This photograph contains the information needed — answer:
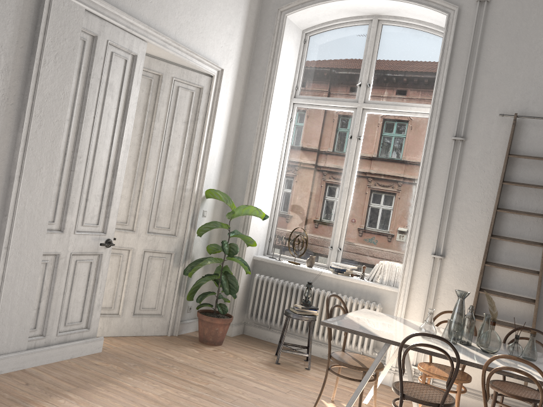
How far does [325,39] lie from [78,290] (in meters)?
4.09

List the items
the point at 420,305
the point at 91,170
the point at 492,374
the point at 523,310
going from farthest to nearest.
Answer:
the point at 420,305 > the point at 523,310 > the point at 91,170 > the point at 492,374

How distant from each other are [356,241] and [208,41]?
8.94 ft

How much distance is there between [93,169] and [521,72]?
399 cm

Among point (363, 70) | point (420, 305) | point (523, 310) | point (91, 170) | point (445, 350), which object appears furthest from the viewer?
point (363, 70)

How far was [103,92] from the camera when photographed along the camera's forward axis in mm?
4646

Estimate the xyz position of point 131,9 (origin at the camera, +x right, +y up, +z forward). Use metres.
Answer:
(-1.19, 1.65, 4.74)

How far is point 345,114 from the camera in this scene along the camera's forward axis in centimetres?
658

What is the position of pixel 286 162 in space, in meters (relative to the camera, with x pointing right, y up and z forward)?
(0.18, 0.50, 6.85)

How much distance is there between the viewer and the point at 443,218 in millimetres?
5507

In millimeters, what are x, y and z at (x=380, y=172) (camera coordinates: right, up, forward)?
(1228, 352, 6337)

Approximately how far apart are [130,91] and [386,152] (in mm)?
2930

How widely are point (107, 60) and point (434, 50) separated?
3.54 m

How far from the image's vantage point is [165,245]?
5.83 meters

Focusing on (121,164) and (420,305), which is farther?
(420,305)

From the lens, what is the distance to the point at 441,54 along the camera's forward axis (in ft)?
18.5

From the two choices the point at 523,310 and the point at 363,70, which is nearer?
the point at 523,310

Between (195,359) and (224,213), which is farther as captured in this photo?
(224,213)

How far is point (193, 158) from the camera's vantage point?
5.93m

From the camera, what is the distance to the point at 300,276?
641 centimetres

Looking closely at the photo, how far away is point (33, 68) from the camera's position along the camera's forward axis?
3905 millimetres

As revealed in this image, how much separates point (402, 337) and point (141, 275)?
2.79 m

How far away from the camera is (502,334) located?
520cm
